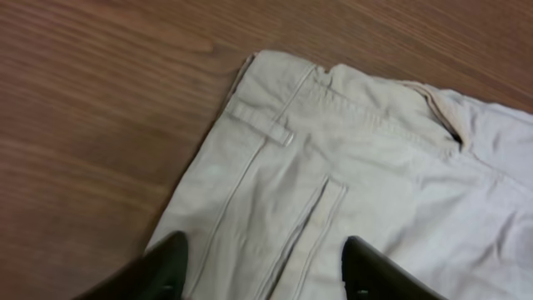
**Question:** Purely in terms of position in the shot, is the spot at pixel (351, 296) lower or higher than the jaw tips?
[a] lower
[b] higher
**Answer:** a

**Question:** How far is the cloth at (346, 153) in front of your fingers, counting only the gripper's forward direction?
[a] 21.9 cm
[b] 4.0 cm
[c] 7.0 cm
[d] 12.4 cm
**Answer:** d

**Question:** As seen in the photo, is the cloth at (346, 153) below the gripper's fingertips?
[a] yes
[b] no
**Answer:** b

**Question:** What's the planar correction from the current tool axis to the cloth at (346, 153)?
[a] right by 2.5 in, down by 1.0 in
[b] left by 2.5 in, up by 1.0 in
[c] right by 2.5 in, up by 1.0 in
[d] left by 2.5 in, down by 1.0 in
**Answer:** a

